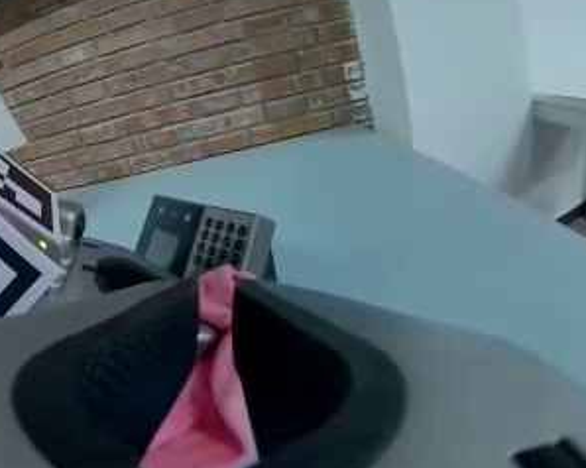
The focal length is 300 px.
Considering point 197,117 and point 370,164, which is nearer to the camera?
point 370,164

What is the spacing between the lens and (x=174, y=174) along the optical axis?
27.58 inches

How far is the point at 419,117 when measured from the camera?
2.070 ft

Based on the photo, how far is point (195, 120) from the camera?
70.3cm

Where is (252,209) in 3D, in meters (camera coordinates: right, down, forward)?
(-0.065, -0.039, 0.490)

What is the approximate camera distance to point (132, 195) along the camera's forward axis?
617mm

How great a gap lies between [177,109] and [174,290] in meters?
0.71

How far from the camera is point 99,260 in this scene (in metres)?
0.18

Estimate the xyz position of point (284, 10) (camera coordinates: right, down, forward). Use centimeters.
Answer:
(0.2, -54.8, 60.5)

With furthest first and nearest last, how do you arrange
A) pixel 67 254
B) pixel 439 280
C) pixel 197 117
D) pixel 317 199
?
1. pixel 197 117
2. pixel 317 199
3. pixel 439 280
4. pixel 67 254

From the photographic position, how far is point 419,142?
66.2 centimetres

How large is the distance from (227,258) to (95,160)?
0.70m

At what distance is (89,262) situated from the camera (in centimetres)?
17.4

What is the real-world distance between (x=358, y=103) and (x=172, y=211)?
2.157 ft

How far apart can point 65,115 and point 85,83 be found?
11.3 cm

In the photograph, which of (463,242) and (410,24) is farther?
(410,24)

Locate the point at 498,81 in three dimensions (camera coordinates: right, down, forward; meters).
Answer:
(0.528, -0.324, 0.622)

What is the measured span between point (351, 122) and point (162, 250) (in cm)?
66.6

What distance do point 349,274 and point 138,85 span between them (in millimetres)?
676

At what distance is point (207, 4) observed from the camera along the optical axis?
21.91 inches

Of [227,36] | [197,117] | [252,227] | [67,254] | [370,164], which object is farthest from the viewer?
[197,117]

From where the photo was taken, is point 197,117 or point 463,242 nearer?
point 463,242

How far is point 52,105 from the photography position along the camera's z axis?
23.27 inches
